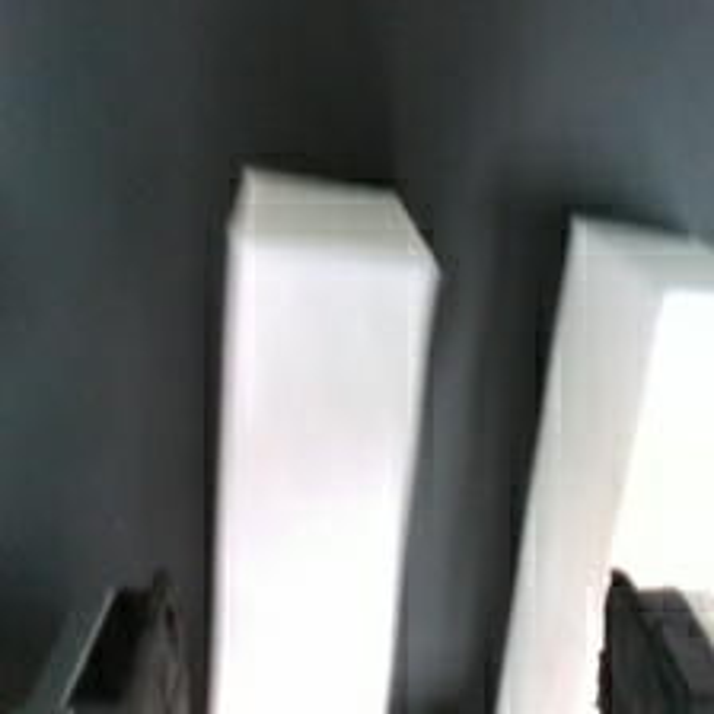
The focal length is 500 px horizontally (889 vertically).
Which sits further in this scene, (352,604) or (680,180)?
(680,180)

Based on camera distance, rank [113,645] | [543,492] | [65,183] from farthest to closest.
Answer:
[543,492], [65,183], [113,645]

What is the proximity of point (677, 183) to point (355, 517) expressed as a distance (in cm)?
8.8

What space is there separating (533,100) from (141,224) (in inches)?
3.27

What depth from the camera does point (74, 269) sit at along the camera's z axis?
10.2cm

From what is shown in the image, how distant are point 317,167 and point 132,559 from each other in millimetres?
66

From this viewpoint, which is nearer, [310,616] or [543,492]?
[310,616]

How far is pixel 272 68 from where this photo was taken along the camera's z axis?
0.10 metres

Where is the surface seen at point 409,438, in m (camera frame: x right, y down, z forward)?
(0.008, 0.008, 0.084)

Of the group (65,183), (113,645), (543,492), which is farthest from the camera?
(543,492)

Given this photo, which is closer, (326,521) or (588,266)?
(326,521)

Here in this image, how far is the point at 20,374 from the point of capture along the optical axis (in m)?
0.10

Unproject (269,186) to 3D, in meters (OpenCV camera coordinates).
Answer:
(-0.018, -0.018, 0.099)

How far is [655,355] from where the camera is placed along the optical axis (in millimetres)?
91

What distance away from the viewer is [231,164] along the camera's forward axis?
0.10m

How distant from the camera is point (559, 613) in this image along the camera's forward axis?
0.371ft

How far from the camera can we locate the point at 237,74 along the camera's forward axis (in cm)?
10.0

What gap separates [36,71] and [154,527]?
0.06 metres

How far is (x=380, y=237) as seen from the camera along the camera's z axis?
0.280 ft

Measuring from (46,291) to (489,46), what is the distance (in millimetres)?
95

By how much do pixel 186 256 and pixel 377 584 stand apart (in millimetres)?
54

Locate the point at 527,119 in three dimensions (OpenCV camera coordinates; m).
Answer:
(0.036, -0.028, 0.109)

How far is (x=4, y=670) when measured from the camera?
0.381 feet
